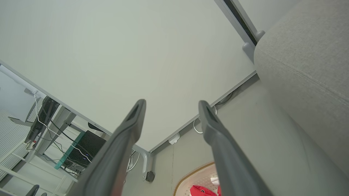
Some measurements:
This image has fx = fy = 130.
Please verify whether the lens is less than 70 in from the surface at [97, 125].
yes
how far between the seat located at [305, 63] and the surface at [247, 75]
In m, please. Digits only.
0.526
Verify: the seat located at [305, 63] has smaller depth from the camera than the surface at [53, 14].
yes
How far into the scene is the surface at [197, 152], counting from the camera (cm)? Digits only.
76.3
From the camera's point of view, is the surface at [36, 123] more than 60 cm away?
yes
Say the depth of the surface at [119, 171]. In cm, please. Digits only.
6.1
